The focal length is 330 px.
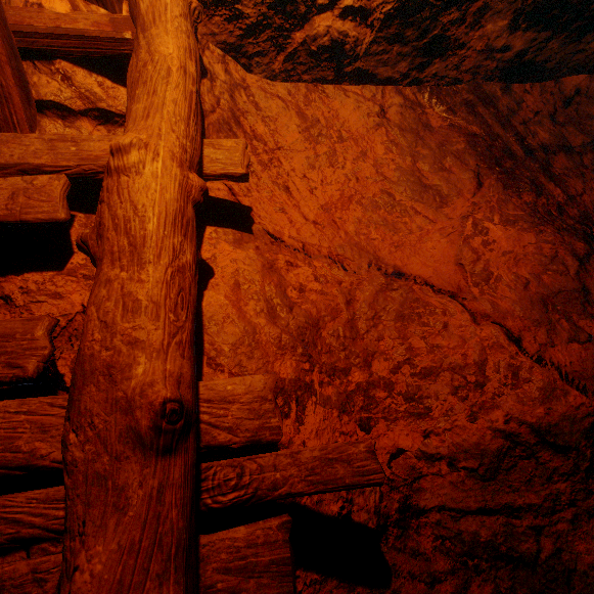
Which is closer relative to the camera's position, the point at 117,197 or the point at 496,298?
the point at 117,197

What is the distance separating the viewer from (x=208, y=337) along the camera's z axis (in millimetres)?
1527

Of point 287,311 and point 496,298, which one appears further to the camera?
point 496,298

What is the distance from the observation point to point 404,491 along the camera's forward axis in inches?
64.1

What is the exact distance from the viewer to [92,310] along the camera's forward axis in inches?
40.7

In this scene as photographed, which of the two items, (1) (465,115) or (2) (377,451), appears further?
(1) (465,115)

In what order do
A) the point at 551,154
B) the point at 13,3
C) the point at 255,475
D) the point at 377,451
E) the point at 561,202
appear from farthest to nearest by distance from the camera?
the point at 551,154 → the point at 561,202 → the point at 13,3 → the point at 377,451 → the point at 255,475

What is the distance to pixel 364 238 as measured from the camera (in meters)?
2.33

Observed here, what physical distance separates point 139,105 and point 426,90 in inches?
100

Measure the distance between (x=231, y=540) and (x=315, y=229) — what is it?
1.80 metres

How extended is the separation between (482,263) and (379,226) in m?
0.72

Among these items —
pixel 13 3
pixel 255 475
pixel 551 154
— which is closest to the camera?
pixel 255 475

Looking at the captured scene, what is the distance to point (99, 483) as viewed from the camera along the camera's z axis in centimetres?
86

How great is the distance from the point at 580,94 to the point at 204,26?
3.33 m

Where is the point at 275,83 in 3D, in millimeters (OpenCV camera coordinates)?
(-176, -1752, 2752)

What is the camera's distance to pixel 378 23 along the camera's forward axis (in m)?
2.45

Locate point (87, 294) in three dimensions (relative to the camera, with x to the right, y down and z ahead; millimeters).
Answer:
(-1020, -8, 1602)

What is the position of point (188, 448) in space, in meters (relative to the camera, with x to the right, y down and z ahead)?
(-0.33, 0.46, 0.97)

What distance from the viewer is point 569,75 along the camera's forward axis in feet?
10.0

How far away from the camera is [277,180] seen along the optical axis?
2440 millimetres

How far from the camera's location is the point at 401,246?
7.59 ft

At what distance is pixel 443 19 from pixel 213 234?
94.4 inches

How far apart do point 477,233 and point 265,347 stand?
172 cm
